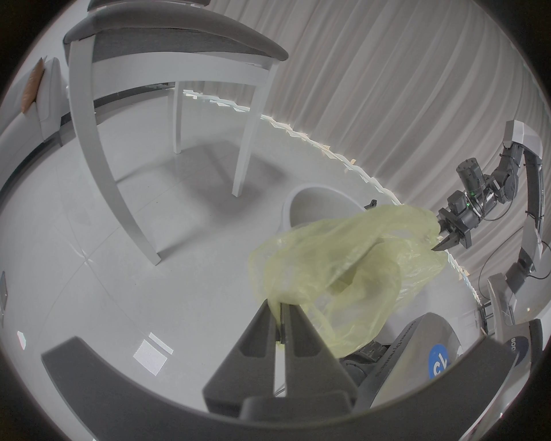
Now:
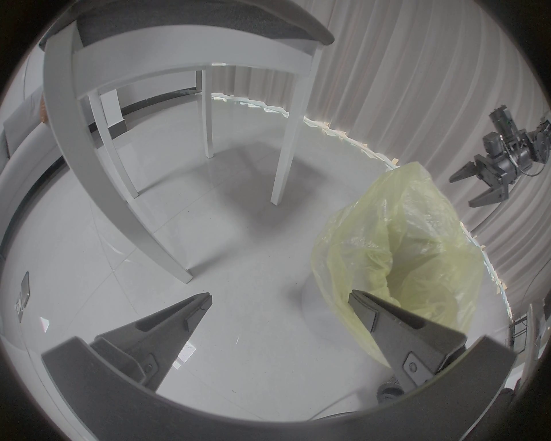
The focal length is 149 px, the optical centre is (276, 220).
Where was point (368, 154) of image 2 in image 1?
[328, 154]
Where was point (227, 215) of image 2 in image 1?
[192, 205]
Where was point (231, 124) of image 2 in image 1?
[199, 122]
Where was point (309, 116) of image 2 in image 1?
[275, 118]
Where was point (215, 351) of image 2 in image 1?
[183, 325]
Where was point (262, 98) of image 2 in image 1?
[233, 98]
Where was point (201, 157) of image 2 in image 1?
[170, 153]
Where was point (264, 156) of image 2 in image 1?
[228, 154]
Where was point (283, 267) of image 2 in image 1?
[242, 249]
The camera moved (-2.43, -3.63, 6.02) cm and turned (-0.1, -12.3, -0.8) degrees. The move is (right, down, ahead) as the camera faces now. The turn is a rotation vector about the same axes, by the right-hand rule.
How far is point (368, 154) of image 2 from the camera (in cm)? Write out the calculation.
In image 1: (328, 154)
Lens distortion: too large to triangulate
Depth ≈ 98.5 cm
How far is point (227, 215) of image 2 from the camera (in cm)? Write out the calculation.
In image 1: (192, 205)
Lens distortion: too large to triangulate
Depth ≈ 42.1 cm
